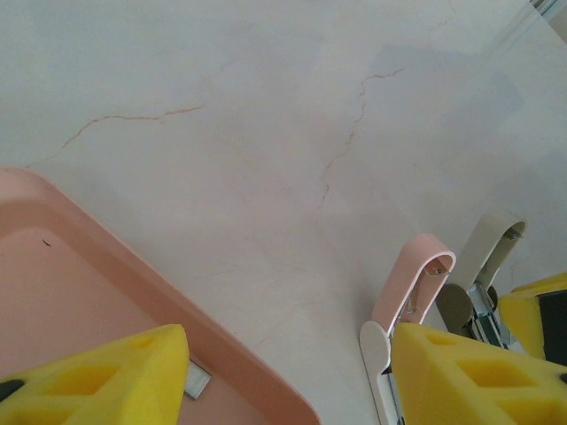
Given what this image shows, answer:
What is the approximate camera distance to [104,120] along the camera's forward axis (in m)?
0.217

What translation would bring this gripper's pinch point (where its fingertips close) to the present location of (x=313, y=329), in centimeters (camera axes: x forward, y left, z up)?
(10.2, -1.5, -3.1)

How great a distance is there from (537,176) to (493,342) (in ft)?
0.730

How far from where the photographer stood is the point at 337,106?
299mm

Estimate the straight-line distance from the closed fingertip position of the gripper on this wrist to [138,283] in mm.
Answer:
90

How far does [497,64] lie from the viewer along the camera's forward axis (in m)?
0.449

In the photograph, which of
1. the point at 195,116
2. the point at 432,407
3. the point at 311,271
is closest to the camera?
the point at 432,407

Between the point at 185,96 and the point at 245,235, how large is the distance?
11.5cm

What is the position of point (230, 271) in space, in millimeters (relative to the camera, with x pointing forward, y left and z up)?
(197, 30, -33)

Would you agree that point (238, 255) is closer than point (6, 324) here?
No

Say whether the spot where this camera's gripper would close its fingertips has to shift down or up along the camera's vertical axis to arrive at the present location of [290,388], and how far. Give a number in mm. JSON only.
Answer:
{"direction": "down", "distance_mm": 33}

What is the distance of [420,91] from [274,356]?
0.301 m

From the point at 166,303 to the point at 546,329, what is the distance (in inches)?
6.79

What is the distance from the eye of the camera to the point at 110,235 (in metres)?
0.141

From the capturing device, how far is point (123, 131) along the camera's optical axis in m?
0.218

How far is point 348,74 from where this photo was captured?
0.327 metres

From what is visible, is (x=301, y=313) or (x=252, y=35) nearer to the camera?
(x=301, y=313)

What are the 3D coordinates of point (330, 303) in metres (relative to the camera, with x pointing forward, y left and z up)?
(0.207, -0.028, -0.054)

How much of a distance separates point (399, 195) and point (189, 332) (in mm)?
188

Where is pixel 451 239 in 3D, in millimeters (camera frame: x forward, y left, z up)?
(266, -128, -21)

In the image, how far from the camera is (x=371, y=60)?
0.352 metres

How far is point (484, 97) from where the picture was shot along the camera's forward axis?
394 mm

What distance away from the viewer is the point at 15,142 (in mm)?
192

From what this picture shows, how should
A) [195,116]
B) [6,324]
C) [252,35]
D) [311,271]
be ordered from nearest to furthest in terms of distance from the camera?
[6,324] → [311,271] → [195,116] → [252,35]

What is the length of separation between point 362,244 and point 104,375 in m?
0.188

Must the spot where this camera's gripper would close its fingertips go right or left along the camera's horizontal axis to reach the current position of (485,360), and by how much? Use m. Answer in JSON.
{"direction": "right", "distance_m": 0.039}
